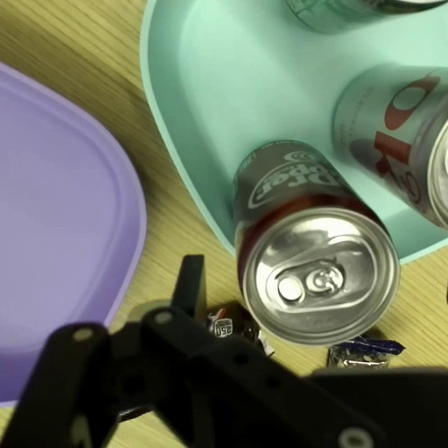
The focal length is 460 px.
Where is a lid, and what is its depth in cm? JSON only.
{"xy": [320, 285], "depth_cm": 15.3}
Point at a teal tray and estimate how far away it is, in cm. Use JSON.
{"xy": [247, 76], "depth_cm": 23.2}
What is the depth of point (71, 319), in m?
0.269
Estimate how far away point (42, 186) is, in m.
0.243
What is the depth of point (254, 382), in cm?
8.6
